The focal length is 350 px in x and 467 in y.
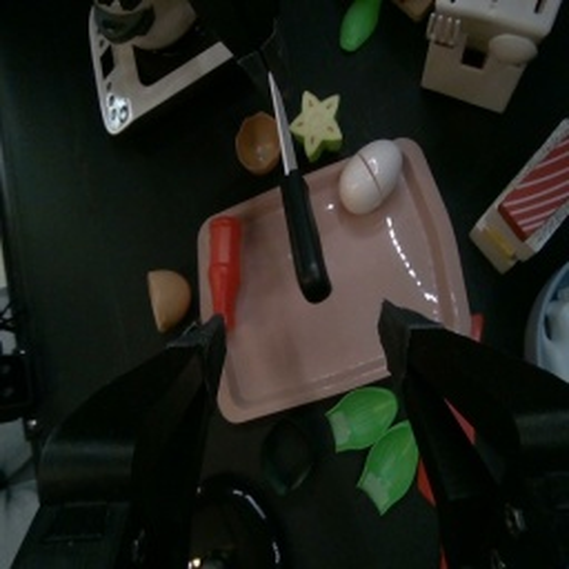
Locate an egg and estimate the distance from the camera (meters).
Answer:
[372, 174], 0.271 meters

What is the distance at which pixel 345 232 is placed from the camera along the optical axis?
0.969 ft

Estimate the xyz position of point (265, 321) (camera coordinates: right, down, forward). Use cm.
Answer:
(-1.7, 2.4, 29.4)

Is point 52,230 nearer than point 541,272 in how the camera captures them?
No

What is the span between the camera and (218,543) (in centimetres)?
26.1

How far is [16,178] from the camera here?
393mm

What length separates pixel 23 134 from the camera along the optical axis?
1.336ft

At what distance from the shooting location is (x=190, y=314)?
1.018 feet

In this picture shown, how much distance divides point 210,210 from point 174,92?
0.301ft

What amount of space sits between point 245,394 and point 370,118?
0.21 meters

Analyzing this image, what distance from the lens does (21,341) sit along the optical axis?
344 millimetres

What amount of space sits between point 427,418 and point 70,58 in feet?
1.62

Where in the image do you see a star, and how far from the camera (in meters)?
(323, 118), 0.308 meters

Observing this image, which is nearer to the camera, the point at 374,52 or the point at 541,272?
the point at 541,272

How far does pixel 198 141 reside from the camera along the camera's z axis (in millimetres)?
350

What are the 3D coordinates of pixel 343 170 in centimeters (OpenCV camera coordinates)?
(4.7, -7.0, 28.9)

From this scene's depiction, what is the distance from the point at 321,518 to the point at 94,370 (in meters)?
0.22

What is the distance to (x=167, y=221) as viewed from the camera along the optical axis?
33.7cm

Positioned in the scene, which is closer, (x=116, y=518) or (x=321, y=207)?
(x=116, y=518)
